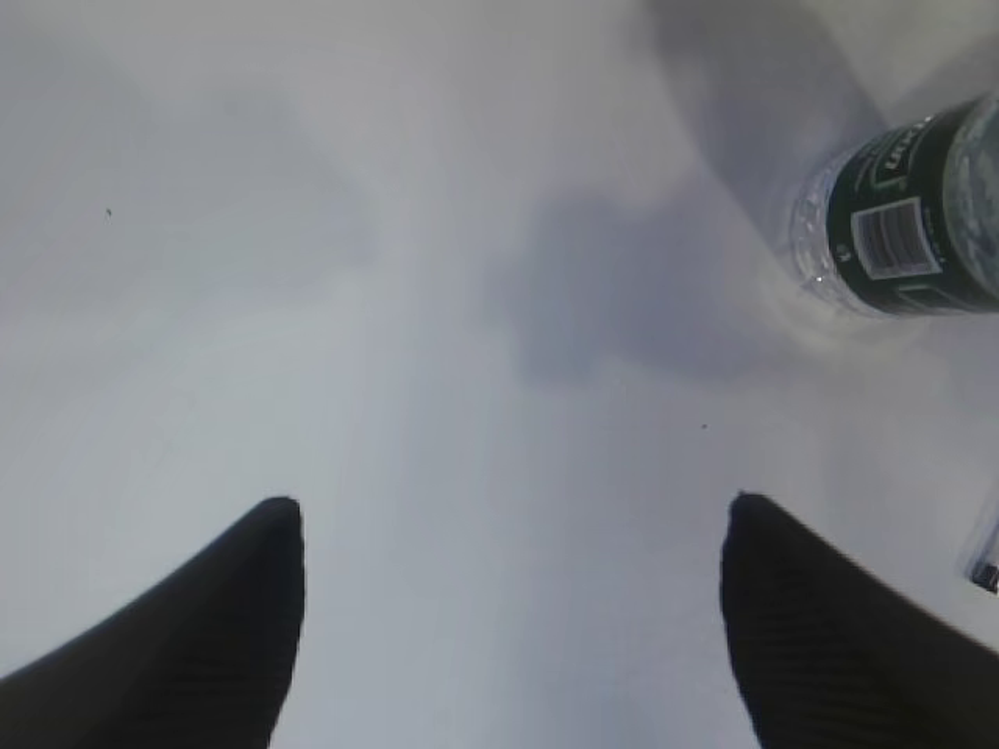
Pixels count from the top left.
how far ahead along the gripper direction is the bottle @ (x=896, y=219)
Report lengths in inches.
4.2 inches

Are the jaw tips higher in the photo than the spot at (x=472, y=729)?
yes

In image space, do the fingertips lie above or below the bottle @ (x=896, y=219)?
below

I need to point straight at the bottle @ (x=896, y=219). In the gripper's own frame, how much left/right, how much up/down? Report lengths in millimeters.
104 millimeters right, 31 millimeters up

